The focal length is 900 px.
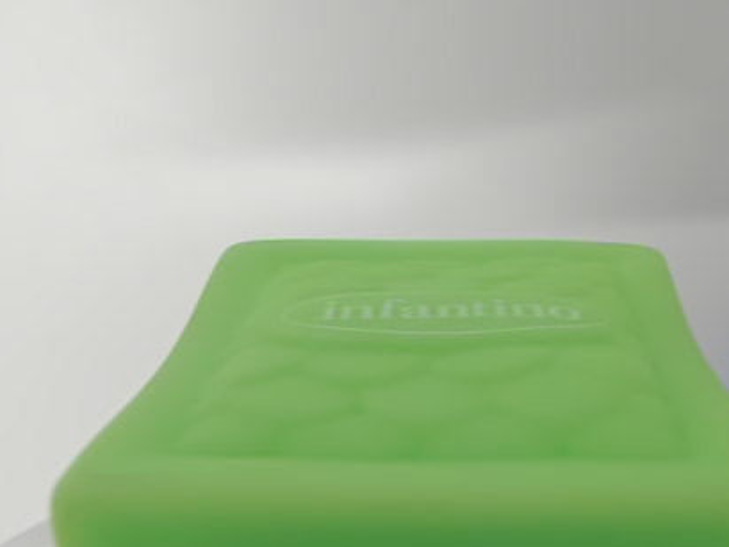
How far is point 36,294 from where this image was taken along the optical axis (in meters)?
0.25

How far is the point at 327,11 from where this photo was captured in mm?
216

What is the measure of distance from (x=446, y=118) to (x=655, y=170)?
0.179ft

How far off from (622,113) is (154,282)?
129 millimetres

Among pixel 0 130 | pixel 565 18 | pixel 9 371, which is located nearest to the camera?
pixel 565 18

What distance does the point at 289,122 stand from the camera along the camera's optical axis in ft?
0.74

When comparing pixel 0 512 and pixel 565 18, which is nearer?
pixel 565 18

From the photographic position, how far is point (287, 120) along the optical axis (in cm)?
22.6

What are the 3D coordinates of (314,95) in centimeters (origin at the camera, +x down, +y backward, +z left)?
(-4.4, -22.3, 1.2)

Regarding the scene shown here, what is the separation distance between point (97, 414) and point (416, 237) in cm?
10.1

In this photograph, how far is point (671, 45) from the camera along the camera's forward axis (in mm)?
211

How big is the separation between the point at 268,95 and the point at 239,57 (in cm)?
1.1

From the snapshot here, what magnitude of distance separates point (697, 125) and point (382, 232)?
8.4 centimetres

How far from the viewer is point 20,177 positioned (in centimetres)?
23.7

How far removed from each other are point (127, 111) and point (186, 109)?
0.57 inches

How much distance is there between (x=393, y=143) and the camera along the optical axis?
226mm

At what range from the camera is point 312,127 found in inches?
8.89

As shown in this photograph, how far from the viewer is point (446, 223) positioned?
0.23 metres

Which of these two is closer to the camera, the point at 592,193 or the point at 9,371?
the point at 592,193

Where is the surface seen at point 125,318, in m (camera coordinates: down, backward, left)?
(0.011, -0.248, 0.063)

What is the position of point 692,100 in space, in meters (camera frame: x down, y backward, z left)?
(-0.043, -0.215, -0.081)

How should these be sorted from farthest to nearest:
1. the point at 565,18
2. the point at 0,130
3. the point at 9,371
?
the point at 9,371, the point at 0,130, the point at 565,18

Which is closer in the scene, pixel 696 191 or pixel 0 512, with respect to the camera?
pixel 696 191
